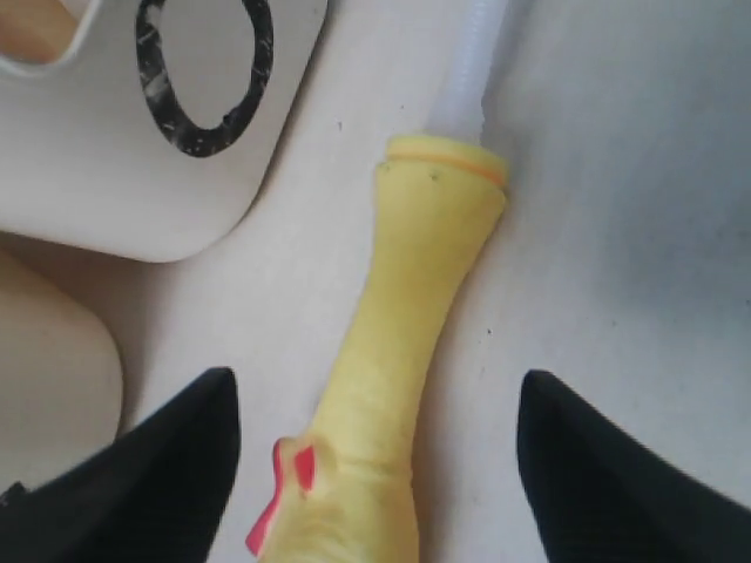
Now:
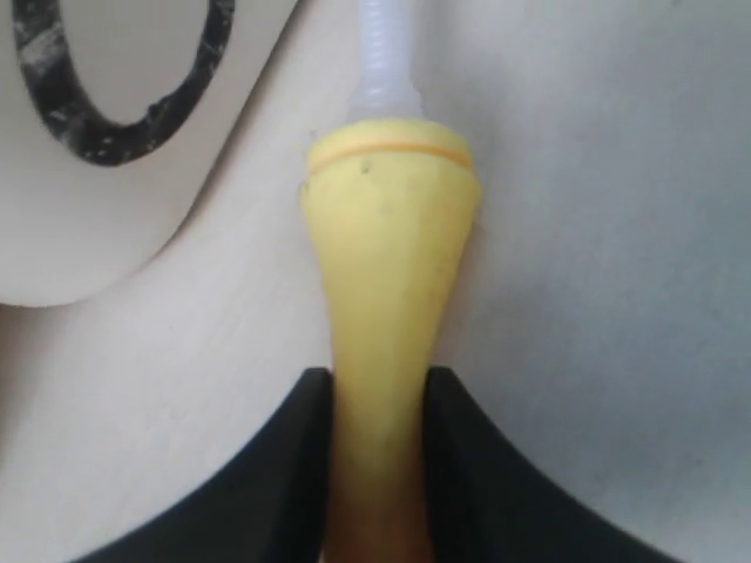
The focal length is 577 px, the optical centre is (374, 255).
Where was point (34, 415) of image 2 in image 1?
[167, 337]
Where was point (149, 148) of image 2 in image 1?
[227, 144]
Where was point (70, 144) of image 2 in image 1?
[178, 145]
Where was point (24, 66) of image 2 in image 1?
[147, 98]
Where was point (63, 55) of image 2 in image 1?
[169, 89]
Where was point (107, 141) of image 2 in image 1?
[200, 141]
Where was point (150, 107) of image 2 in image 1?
[224, 116]
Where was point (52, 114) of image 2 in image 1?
[165, 126]
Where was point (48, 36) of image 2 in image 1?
[159, 78]
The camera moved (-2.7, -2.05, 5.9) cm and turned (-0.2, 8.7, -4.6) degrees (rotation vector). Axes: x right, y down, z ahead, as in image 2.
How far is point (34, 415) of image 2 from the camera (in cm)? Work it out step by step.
In image 1: (167, 337)
Lens distortion: small
With the camera's turn undone = (167, 337) rotated by (0.2, -8.7, 4.6) degrees = (55, 319)
Shift in y = 319 - 415 = -96 px
Pixels from centre = 319 - 255 = 64 px
Depth = (focal length · move down - pixels from centre · move ahead) / shift = (577 · (-2.05) - 64 · 5.9) / (-96) = (-1182.85 - 377.6) / (-96) = -1560.45 / (-96) = 16.3 cm
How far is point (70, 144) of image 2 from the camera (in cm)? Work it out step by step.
In image 1: (178, 145)
Lens distortion: small
With the camera's turn undone = (178, 145) rotated by (0.2, -8.7, 4.6) degrees = (85, 116)
Shift in y = 116 - 144 = -28 px
Pixels from centre = 116 - 255 = -139 px
Depth = (focal length · move down - pixels from centre · move ahead) / shift = (577 · (-2.05) - (-139) · 5.9) / (-28) = (-1182.85 - (-820.1)) / (-28) = -362.75 / (-28) = 13.0 cm
